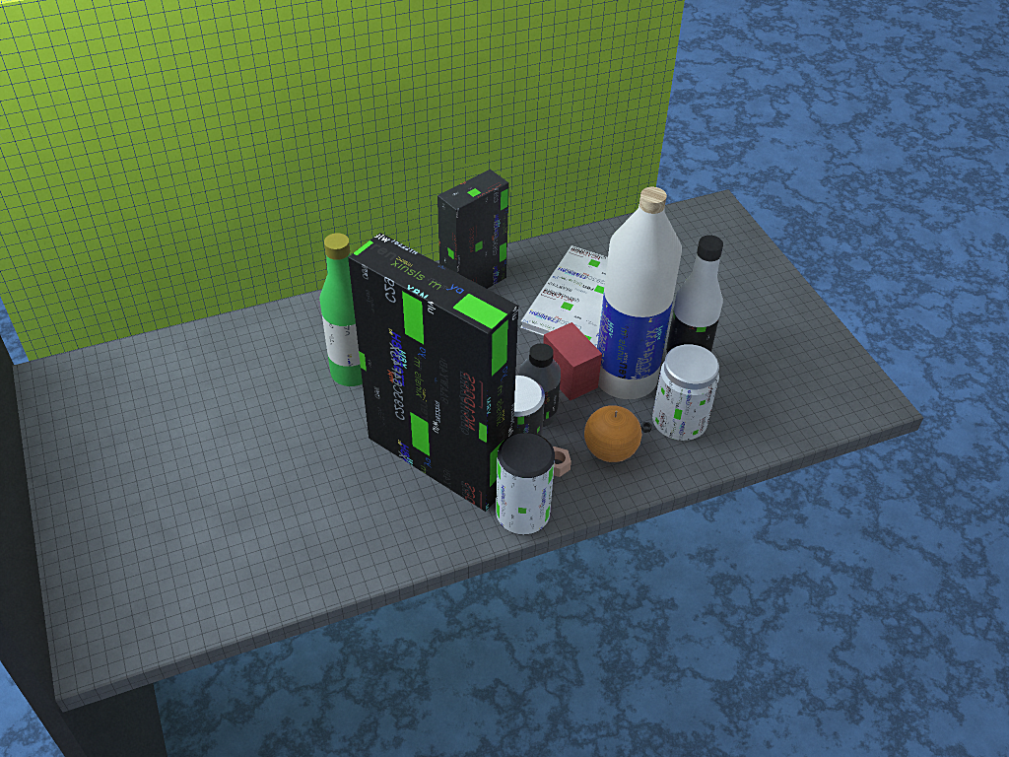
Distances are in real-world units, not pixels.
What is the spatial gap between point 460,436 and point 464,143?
71.6 cm

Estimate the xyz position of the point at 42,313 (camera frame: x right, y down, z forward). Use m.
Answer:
(-0.737, -0.103, 1.728)

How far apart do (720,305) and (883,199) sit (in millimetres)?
1956

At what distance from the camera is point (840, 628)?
7.136ft

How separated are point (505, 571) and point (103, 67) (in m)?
1.255

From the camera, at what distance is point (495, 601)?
2.200 m

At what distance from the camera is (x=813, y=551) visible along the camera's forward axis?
7.538 ft

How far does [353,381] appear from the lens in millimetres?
1460

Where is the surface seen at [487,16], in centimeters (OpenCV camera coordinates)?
(-2.6, -55.2, 165.1)

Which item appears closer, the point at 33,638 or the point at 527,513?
the point at 33,638

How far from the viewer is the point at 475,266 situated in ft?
5.082

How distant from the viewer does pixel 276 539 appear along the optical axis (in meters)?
1.298

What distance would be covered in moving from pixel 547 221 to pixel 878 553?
1017mm

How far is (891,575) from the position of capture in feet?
7.421

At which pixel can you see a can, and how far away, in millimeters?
(524, 483), 1229 millimeters

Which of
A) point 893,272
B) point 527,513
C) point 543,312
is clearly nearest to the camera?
point 527,513

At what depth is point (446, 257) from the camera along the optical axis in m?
1.530

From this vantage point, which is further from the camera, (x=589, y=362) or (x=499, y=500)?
(x=589, y=362)

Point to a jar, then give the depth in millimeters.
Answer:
[686, 392], 1342 millimeters
